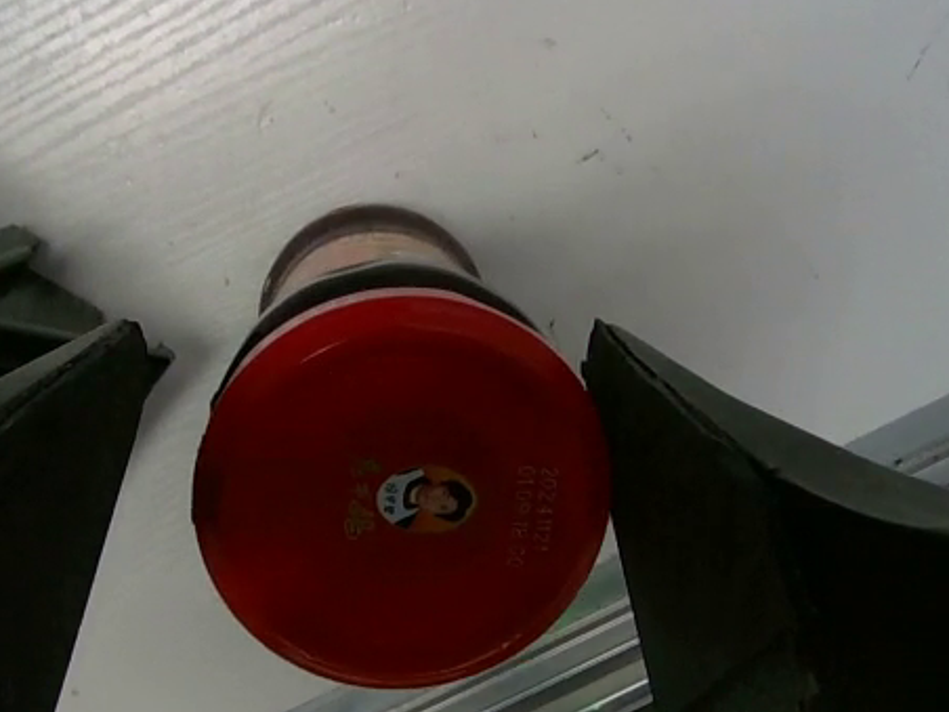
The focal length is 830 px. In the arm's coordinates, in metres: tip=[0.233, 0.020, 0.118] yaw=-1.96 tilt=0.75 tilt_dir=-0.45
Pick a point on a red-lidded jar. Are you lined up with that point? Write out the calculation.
Red-lidded jar: pixel (399, 500)
Spot straight below the gripper: (365, 343)
Offset right in the picture: about 0.004 m
Offset up in the picture: about -0.016 m
Picture right, in the arm's axes = (cos(yaw), sin(yaw)) = (cos(-1.96), sin(-1.96)) = (-0.379, -0.925)
Picture up, in the arm's axes = (-sin(yaw), cos(yaw)) = (0.925, -0.379)
Move = offset right * picture right + offset up * picture up = 0.004 * (-0.379, -0.925) + (-0.016) * (0.925, -0.379) = (-0.016, 0.002) m
New position = tip + move = (0.233, 0.020) + (-0.016, 0.002) = (0.217, 0.022) m
Length of the move = sqrt((-0.016)^2 + 0.002^2) = 0.016 m
Lined up (within 0.02 m)? 0.016 < 0.02, so yes
